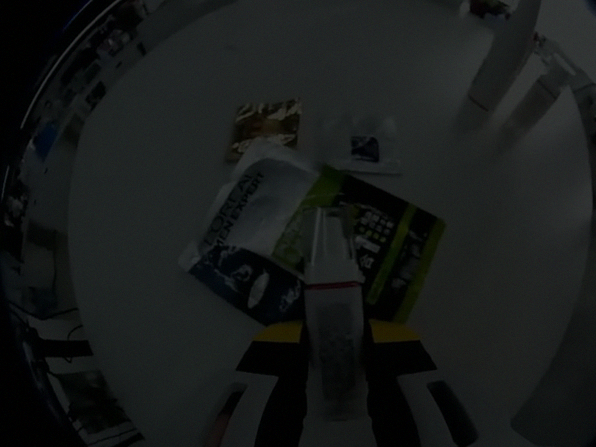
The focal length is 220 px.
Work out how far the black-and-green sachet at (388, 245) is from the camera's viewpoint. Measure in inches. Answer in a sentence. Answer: Looking through the camera, the black-and-green sachet at (388, 245) is about 5.0 inches away.
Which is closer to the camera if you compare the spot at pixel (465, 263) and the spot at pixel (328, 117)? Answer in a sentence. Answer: Of the spot at pixel (465, 263) and the spot at pixel (328, 117), nearest the camera position is the spot at pixel (465, 263).
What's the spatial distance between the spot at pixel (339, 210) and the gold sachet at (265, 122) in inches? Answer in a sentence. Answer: A straight line from the spot at pixel (339, 210) to the gold sachet at (265, 122) would be 4.5 inches long.
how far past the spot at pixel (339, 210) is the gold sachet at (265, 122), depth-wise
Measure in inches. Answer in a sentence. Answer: Behind the spot at pixel (339, 210), at a greater camera distance, sits the gold sachet at (265, 122), by 2.3 inches.
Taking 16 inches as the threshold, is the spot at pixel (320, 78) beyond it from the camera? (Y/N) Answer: N
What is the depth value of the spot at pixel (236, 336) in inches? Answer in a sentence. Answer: In camera coordinates, the spot at pixel (236, 336) has a depth of 5.1 inches.
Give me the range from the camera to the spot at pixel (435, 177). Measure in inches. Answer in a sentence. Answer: The range from the camera to the spot at pixel (435, 177) is 5.4 inches.
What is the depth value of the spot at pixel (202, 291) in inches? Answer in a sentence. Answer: The distance from the camera to the spot at pixel (202, 291) comes out to 5.6 inches.
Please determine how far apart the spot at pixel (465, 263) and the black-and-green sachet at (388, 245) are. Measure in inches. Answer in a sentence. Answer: Going straight from the spot at pixel (465, 263) to the black-and-green sachet at (388, 245) covers 2.4 inches.
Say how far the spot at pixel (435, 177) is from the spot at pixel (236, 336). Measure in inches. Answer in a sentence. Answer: Between the spot at pixel (435, 177) and the spot at pixel (236, 336), the distance is 7.3 inches.
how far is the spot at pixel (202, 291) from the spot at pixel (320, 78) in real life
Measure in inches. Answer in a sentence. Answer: The direct distance between the spot at pixel (320, 78) and the spot at pixel (202, 291) works out to 8.9 inches.
